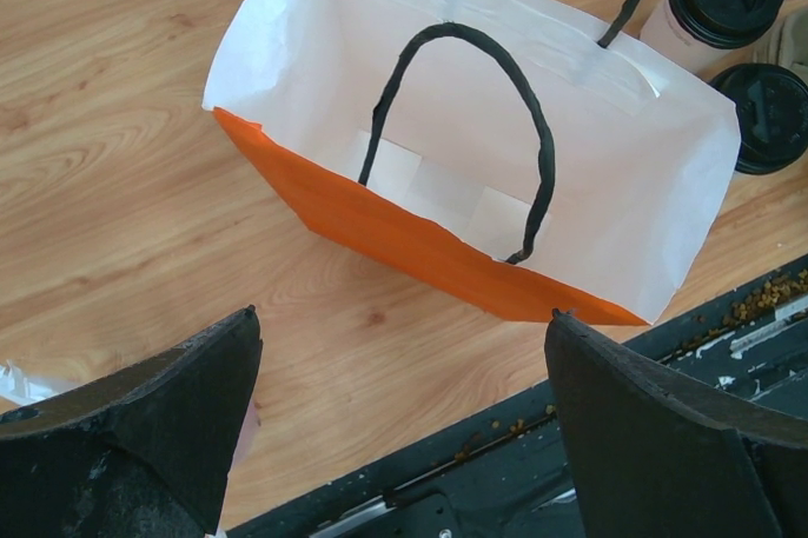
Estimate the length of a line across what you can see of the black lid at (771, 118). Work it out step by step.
Real size ≈ 8.4 cm
Edge pixels: (755, 64), (785, 166)
Apparent size = √((785 - 755)² + (166 - 64)²) = 106 px
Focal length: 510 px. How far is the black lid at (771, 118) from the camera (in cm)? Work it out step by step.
Distance = focal length × real size / apparent size = 510 × 8.4 / 106 = 40.4 cm
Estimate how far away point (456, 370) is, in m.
0.468
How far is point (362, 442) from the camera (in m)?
0.455
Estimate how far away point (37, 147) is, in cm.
47.9
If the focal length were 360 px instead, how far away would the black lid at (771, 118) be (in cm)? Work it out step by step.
Distance = focal length × real size / apparent size = 360 × 8.4 / 106 = 28.5 cm
